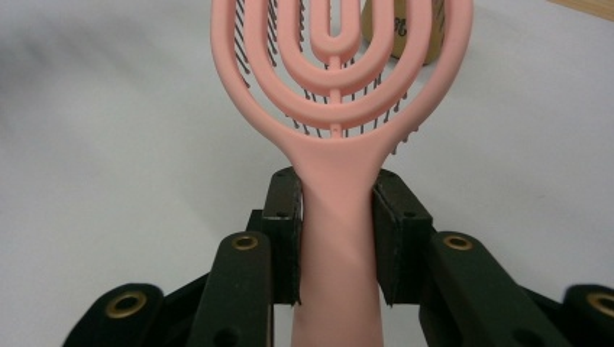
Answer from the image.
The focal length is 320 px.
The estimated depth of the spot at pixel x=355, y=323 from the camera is 8.2 centimetres.
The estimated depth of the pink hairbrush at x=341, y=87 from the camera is 8.8 centimetres.
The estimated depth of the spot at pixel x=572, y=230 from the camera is 17.3 centimetres.
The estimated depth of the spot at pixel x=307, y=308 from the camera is 8.4 centimetres.
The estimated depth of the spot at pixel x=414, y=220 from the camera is 7.2 centimetres.
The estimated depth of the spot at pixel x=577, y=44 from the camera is 26.8 centimetres.
